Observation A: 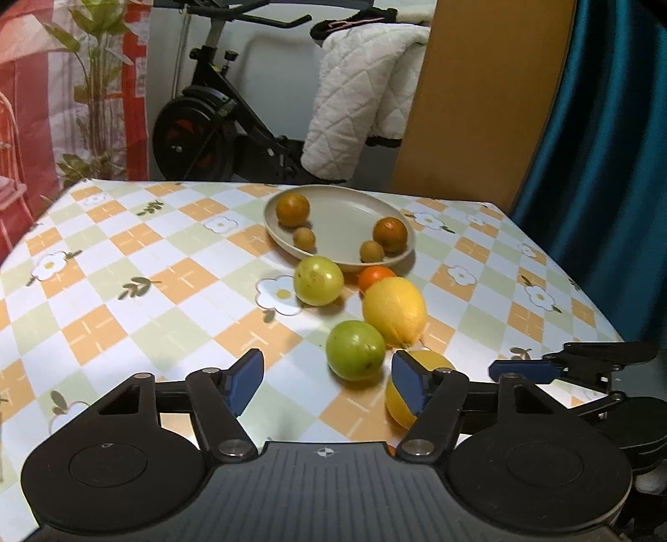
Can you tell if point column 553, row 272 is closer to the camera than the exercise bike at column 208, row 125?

Yes.

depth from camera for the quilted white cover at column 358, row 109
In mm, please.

Roughly 735 mm.

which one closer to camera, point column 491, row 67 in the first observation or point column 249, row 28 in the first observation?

Point column 491, row 67 in the first observation.

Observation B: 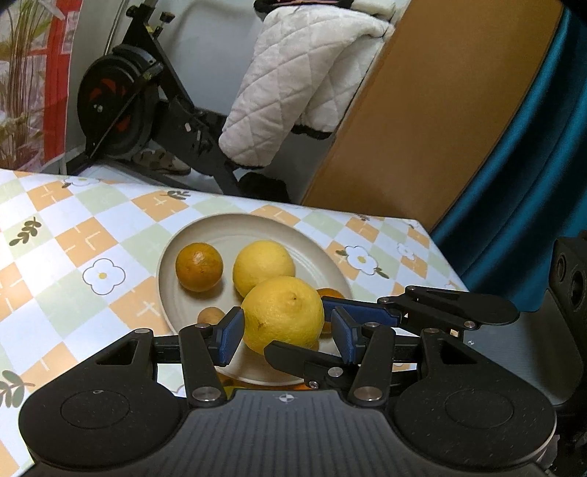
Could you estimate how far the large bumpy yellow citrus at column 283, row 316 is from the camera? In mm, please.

Roughly 151 mm.

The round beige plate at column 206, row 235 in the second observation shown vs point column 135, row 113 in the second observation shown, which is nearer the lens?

The round beige plate at column 206, row 235 in the second observation shown.

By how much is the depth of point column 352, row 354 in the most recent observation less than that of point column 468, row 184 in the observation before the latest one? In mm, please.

563 mm.

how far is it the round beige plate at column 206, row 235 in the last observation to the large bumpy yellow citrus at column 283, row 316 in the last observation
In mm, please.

Roughly 162 mm.

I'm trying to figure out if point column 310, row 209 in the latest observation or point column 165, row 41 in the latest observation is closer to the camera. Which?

Point column 310, row 209 in the latest observation.

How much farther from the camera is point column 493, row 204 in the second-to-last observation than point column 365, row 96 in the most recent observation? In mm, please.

204 mm.

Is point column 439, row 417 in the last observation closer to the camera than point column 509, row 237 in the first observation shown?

Yes.

